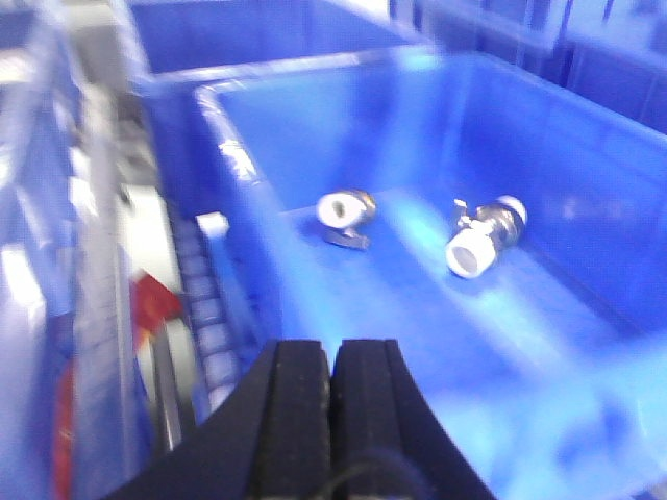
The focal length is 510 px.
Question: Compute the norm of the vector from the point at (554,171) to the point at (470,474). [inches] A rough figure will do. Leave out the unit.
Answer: 19

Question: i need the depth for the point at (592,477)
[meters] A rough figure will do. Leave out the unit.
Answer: 0.26

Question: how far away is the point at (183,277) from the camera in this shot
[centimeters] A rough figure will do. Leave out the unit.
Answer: 55

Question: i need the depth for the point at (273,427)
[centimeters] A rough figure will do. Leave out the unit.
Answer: 8

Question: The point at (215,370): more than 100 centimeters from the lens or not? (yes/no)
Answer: No

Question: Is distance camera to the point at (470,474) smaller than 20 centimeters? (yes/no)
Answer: Yes

